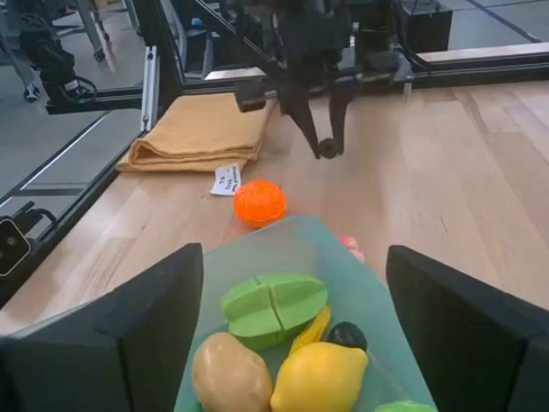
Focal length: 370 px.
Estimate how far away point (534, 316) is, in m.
0.064
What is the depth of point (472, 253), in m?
0.309
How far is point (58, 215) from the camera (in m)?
0.428
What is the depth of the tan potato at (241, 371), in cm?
22.4
